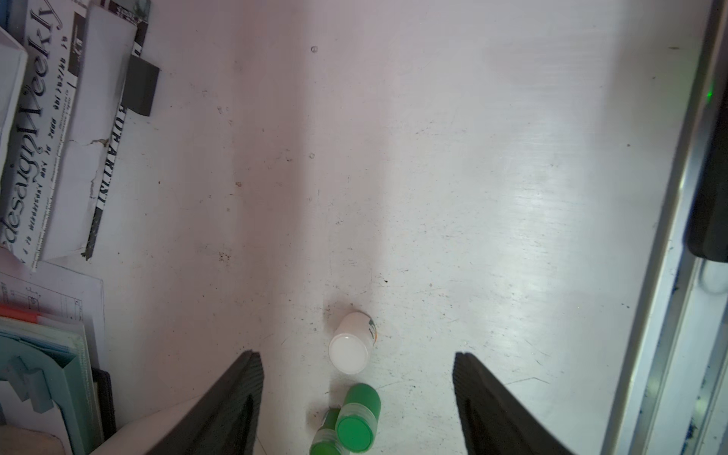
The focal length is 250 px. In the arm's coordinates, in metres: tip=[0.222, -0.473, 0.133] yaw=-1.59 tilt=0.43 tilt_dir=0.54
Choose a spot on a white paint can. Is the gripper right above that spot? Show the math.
White paint can: at (355, 335)
Spot straight below the gripper: (398, 272)
Error right in the image ≈ -0.028 m
Error up in the image ≈ -0.038 m
Image right, in the arm's axes = (cos(yaw), sin(yaw)) = (cos(-1.59), sin(-1.59)) = (-0.019, -1.000)
Image up, in the arm's axes = (-sin(yaw), cos(yaw)) = (1.000, -0.019)
Move = error right × image right + error up × image up = -0.028 × (-0.019, -1.000) + (-0.038) × (1.000, -0.019) = (-0.037, 0.029) m
New position = tip + move = (0.222, -0.473) + (-0.037, 0.029) = (0.185, -0.444) m
Distance to move = √((-0.037)² + 0.029²) = 0.047 m
Lined up (within 0.02 m)? 0.047 ≥ 0.02, so no
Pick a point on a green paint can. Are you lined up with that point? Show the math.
Green paint can: at (357, 421)
Spot straight below the gripper: (398, 272)
Error right in the image ≈ -0.028 m
Error up in the image ≈ -0.107 m
Image right, in the arm's axes = (cos(yaw), sin(yaw)) = (cos(-1.59), sin(-1.59)) = (-0.019, -1.000)
Image up, in the arm's axes = (-sin(yaw), cos(yaw)) = (1.000, -0.019)
Move = error right × image right + error up × image up = -0.028 × (-0.019, -1.000) + (-0.107) × (1.000, -0.019) = (-0.106, 0.030) m
New position = tip + move = (0.222, -0.473) + (-0.106, 0.030) = (0.116, -0.443) m
Distance to move = √((-0.106)² + 0.030²) = 0.110 m
Lined up (within 0.02 m)? 0.110 ≥ 0.02, so no
